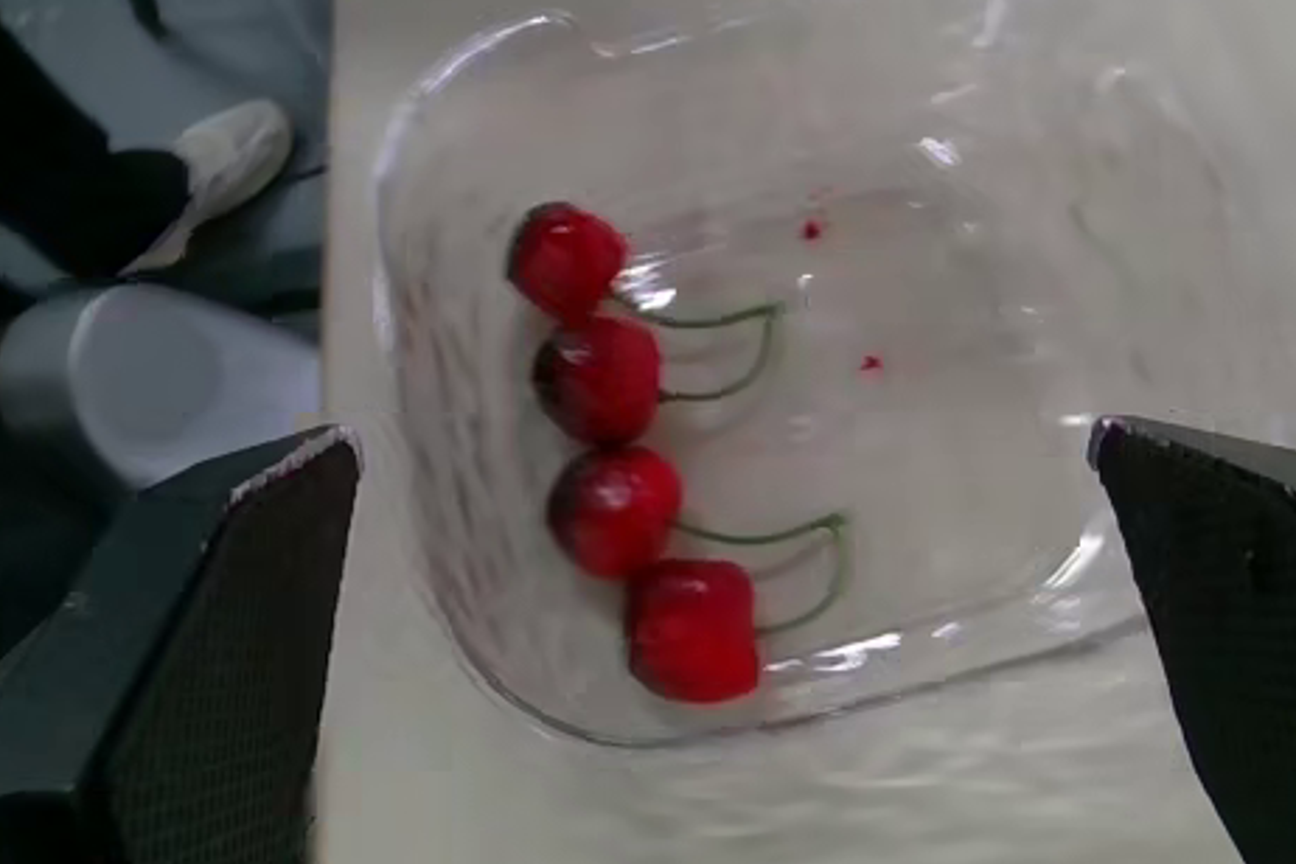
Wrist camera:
Is the cherry at (x=615, y=500)'s width bigger than 6 cm? (Y/N)
N.
Estimate the real-world distance between the green stem at (x=834, y=523) and the cherry at (x=615, y=500). Measure in cm. Digits only.
5.2
